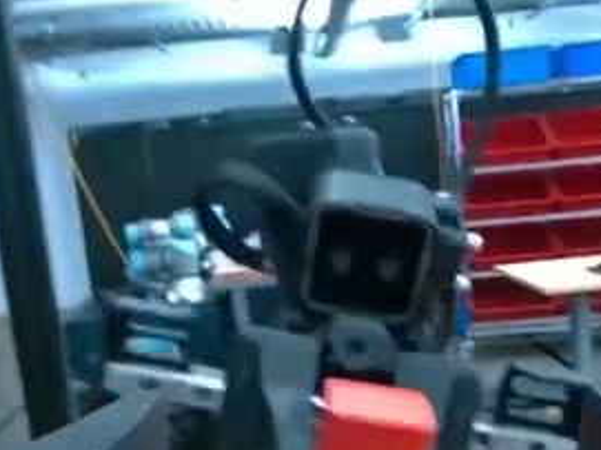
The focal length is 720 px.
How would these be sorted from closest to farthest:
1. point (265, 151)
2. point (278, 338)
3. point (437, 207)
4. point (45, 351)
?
point (278, 338)
point (437, 207)
point (265, 151)
point (45, 351)

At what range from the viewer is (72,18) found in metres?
5.019

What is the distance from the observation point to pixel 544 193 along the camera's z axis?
14.729 feet

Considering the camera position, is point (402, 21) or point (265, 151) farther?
point (402, 21)

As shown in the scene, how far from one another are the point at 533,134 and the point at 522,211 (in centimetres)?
50.7

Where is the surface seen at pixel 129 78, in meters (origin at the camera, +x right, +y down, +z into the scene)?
(-1.209, -1.023, 5.179)

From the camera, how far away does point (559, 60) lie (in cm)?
451.4

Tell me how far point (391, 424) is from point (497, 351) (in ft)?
14.496

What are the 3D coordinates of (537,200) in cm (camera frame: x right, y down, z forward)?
(147.7, -14.3, 447.3)

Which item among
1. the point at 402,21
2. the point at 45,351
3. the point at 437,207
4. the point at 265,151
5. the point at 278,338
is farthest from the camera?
the point at 402,21

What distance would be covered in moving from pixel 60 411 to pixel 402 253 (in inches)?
18.82

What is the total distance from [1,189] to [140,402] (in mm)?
568

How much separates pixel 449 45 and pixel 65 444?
5317 mm

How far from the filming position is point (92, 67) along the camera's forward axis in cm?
517.7

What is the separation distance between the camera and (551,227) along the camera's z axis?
14.639ft

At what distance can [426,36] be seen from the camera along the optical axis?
5.142m

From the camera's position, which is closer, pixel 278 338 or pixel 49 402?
pixel 278 338

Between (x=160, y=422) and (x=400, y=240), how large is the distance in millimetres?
173

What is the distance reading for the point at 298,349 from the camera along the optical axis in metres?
0.240

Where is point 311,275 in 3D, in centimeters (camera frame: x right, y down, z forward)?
(0.4, 2.0, 26.7)

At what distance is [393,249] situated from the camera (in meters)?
0.263

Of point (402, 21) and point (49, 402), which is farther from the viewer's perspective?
point (402, 21)

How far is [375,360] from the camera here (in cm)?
25.0
